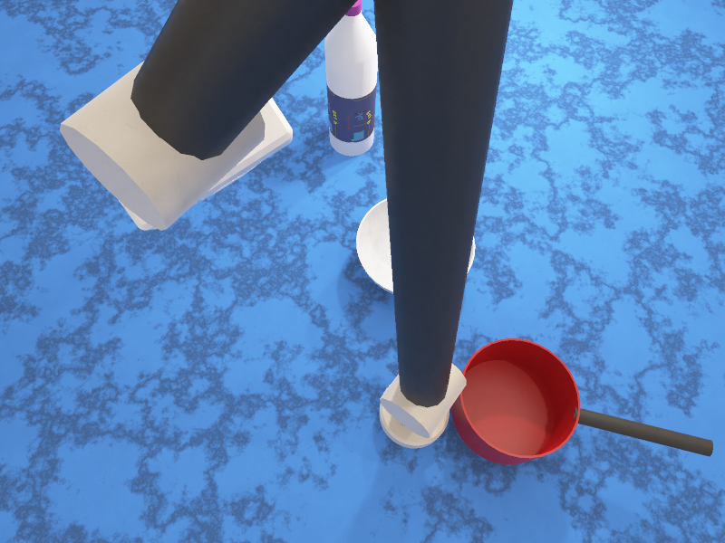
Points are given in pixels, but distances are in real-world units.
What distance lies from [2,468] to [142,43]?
0.89 meters

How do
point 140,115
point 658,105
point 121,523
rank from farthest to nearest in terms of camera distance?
point 658,105 > point 121,523 > point 140,115

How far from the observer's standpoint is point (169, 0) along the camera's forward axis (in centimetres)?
125.6

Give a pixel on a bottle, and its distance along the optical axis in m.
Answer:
[352, 82], 0.894 m

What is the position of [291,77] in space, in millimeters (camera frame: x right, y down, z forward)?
(-152, -416, 1156)

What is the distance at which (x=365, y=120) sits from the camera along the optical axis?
98.8 centimetres

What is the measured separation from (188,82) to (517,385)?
2.431 feet

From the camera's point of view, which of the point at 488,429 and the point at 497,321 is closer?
the point at 488,429

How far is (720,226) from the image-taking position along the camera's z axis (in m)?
1.01

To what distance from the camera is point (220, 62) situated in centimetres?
24.5

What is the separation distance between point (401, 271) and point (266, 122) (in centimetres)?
18.0

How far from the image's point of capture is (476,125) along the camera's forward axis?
27.3 cm

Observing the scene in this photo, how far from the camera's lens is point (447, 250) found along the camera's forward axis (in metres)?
0.36

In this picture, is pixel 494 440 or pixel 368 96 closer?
pixel 494 440

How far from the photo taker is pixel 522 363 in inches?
34.25

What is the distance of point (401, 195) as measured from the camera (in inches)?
12.82

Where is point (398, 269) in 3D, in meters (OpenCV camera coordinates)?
(0.027, -0.002, 0.411)

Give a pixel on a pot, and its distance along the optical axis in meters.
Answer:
(536,406), 0.849 meters

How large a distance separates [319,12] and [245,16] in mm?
31
